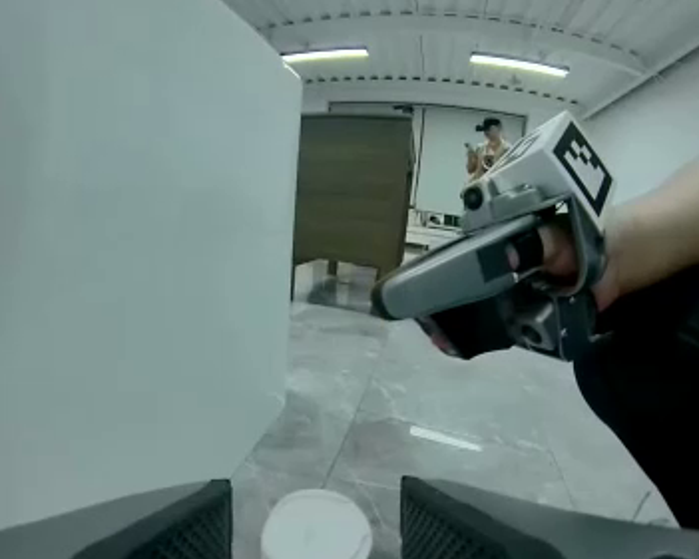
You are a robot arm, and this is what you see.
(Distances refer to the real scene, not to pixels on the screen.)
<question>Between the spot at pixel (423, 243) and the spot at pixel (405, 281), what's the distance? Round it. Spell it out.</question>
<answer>Five hundred thirty-five centimetres.</answer>
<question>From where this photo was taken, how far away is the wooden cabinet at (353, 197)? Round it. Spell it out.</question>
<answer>One hundred sixteen centimetres.</answer>
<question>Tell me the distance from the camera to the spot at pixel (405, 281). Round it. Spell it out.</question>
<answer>Seventeen centimetres.</answer>
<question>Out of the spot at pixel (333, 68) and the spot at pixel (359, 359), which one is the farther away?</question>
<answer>The spot at pixel (333, 68).</answer>
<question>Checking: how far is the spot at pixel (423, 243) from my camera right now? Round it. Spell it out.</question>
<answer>Five hundred thirty-three centimetres.</answer>
